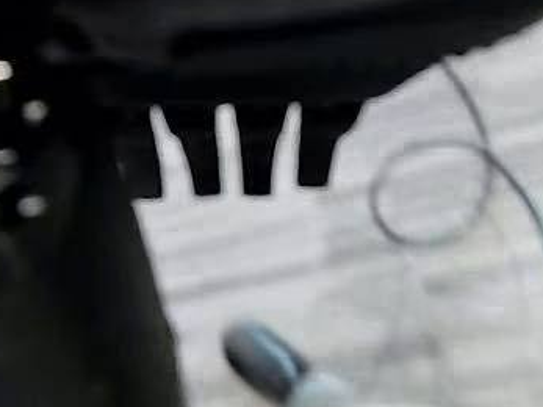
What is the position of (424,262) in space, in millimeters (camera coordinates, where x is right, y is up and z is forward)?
(200, -76, 620)

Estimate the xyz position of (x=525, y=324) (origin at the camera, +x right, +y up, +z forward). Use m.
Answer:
(0.300, -0.144, 0.570)

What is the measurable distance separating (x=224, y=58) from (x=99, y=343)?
0.149 feet

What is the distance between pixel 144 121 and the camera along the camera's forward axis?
95 millimetres

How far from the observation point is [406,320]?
0.597 meters

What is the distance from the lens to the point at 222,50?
59 millimetres

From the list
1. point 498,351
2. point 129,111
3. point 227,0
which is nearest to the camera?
point 227,0

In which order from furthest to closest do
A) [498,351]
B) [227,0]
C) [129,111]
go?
1. [498,351]
2. [129,111]
3. [227,0]

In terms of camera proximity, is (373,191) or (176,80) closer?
(176,80)

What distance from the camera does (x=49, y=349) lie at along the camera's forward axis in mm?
65

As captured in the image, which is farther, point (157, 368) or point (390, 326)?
point (390, 326)

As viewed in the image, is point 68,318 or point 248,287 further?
point 248,287

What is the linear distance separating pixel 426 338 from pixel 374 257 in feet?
0.386

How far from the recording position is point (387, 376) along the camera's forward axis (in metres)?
0.576

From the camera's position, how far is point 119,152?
3.32 inches

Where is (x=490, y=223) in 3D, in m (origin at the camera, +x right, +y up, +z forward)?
(0.285, -0.025, 0.622)

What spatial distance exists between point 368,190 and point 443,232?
0.114 m

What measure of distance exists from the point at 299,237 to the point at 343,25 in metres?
0.610

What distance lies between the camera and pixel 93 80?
0.062 metres

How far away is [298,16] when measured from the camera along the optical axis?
54mm

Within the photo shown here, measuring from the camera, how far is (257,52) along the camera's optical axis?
2.35 inches

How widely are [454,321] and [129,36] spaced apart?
608mm
